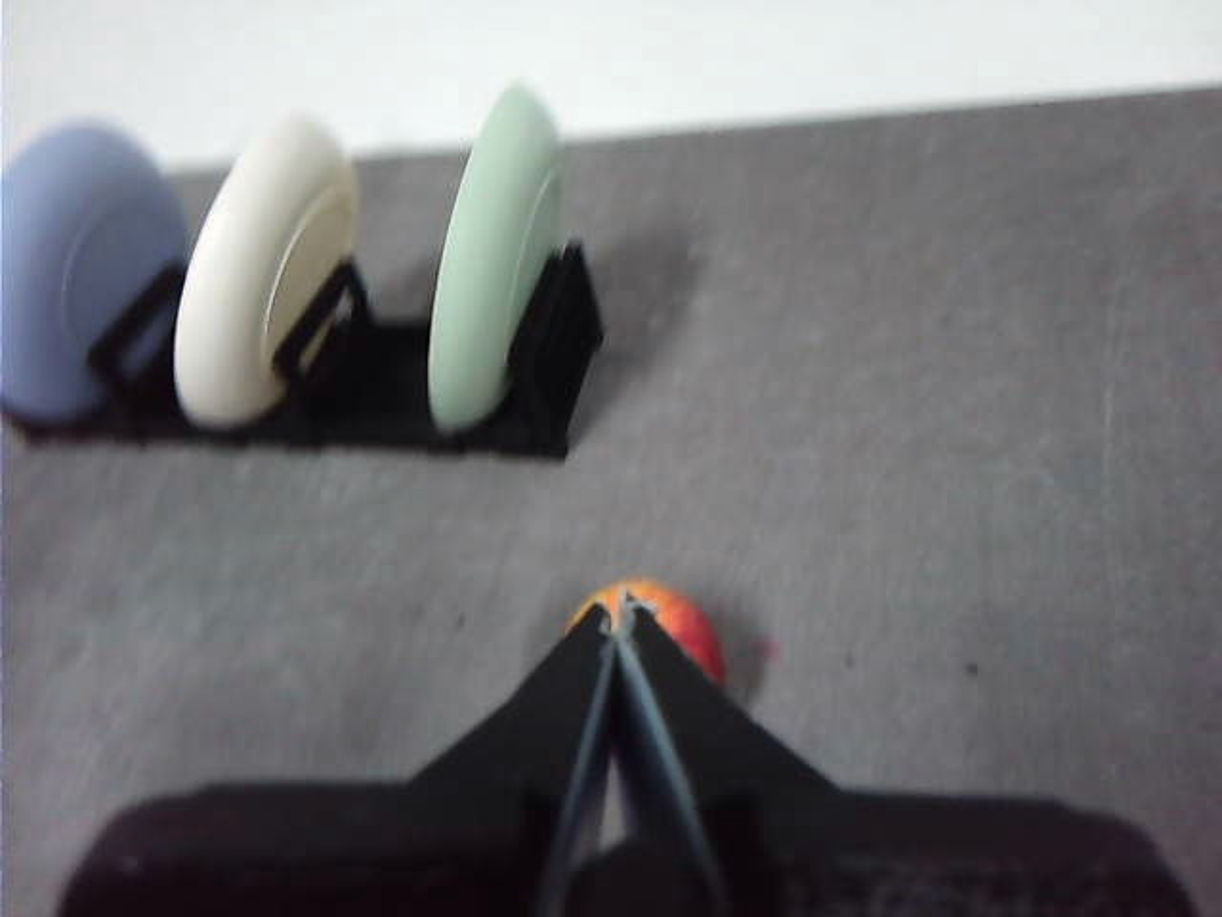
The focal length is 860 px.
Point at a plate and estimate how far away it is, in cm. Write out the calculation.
Pixel: (277, 230)
Endpoints: (190, 419), (327, 135)
Size in the image = √((327 - 190)² + (419 - 135)²) = 315 px
Physical size ≈ 18.1 cm
Distance = focal length · physical size / size in the image = 860 · 18.1 / 315 = 49.4 cm
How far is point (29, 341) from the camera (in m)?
0.50
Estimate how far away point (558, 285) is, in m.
0.51
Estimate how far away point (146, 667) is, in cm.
46.4
